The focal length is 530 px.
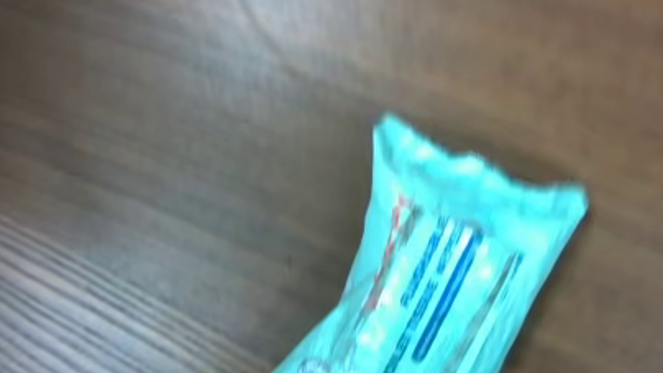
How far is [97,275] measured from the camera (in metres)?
0.26

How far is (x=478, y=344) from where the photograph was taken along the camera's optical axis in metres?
0.18

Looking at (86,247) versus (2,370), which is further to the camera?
(2,370)

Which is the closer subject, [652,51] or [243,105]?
[652,51]

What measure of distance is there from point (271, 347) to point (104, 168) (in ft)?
0.37

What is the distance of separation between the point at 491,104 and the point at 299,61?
80 millimetres

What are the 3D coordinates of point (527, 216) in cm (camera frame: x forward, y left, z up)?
(17.7, -6.8, -1.0)

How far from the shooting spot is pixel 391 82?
0.693ft

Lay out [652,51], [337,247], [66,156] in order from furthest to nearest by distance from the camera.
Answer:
[66,156] > [337,247] > [652,51]

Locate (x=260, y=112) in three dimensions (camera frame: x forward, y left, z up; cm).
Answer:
(23.0, 2.9, 3.1)

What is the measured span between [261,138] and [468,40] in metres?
0.09

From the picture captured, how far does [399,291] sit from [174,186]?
0.12 metres

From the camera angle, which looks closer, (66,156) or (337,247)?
(337,247)

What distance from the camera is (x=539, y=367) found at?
0.642 ft

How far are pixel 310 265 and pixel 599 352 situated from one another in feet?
0.39

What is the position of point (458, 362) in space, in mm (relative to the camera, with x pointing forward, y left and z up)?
(180, -45, -61)

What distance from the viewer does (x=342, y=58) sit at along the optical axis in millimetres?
217

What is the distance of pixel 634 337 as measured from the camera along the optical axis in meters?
0.18

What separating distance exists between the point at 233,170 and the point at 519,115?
0.12 metres

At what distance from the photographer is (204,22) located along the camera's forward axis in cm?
23.7

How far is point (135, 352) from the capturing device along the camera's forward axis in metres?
0.26

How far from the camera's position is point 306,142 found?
0.734ft

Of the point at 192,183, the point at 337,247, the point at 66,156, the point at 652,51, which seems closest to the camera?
the point at 652,51
